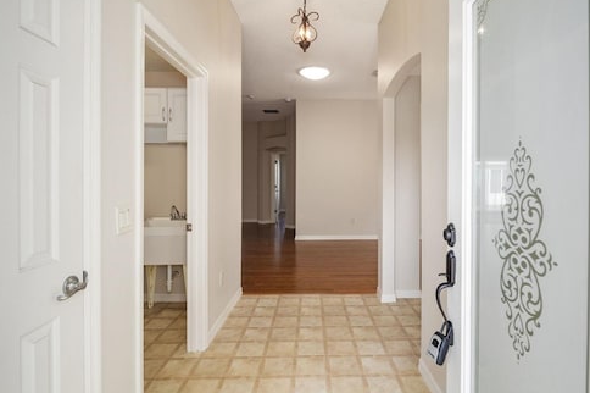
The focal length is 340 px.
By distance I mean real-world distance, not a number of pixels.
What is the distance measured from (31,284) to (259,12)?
3.19 metres

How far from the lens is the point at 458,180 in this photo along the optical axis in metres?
1.16

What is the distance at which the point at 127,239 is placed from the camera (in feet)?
5.23

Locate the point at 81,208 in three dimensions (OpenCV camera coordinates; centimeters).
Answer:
(-76, 4, 129)

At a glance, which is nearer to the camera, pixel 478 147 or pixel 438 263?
pixel 478 147

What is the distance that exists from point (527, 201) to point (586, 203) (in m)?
0.21

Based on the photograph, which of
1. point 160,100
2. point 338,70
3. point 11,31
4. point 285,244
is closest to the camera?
point 11,31

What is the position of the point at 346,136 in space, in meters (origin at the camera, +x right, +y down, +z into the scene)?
(1.14, -1.30, 7.14)

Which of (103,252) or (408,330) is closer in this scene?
(103,252)

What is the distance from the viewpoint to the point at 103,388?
143cm

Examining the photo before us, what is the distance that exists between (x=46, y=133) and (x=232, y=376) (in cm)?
188

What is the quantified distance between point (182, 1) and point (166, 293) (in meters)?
2.92

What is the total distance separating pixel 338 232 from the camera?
24.1 ft

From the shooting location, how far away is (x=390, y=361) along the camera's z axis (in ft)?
7.96

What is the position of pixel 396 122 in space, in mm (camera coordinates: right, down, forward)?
(1167, -841, 3717)

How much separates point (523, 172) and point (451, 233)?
0.39 metres

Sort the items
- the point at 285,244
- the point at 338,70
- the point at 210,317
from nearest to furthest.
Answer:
1. the point at 210,317
2. the point at 338,70
3. the point at 285,244

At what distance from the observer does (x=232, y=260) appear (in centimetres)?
349

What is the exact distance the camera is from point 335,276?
467 centimetres

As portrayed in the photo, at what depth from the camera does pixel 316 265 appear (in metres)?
5.28

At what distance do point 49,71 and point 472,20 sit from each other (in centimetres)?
138

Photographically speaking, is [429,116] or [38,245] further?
[429,116]

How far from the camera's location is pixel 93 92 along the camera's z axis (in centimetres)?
131
